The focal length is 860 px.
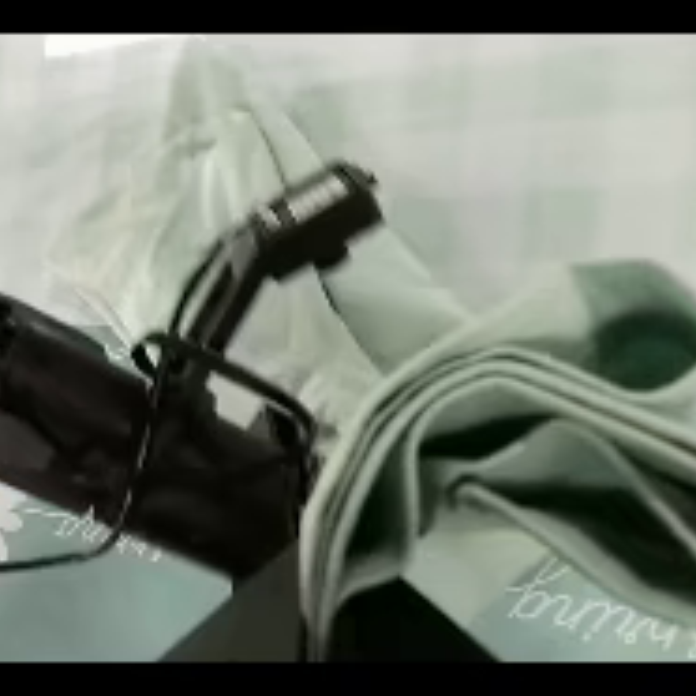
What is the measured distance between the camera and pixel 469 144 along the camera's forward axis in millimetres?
497

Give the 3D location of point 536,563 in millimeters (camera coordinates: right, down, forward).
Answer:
(95, 109, 432)

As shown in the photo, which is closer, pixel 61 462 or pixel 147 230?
pixel 61 462

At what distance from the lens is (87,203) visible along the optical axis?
0.63 meters

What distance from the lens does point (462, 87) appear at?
0.51 meters

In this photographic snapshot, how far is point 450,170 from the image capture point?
498 mm

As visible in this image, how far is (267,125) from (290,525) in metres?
0.28

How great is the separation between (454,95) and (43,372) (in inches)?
11.46

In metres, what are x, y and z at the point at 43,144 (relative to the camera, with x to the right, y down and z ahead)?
(-0.234, -0.157, 0.661)

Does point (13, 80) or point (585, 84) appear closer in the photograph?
point (585, 84)

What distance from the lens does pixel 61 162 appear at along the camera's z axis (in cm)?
64.7

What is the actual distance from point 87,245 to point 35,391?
0.28 metres

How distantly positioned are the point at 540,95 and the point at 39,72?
0.40 metres

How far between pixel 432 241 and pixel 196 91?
220 millimetres

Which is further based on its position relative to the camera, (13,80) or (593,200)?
(13,80)

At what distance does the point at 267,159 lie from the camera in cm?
54.9

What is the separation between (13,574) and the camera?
583mm

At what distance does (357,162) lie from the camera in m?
0.53

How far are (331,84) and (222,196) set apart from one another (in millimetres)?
98

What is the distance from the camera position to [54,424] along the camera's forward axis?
356 millimetres

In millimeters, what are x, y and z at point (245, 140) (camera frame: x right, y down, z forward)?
(-67, -134, 560)
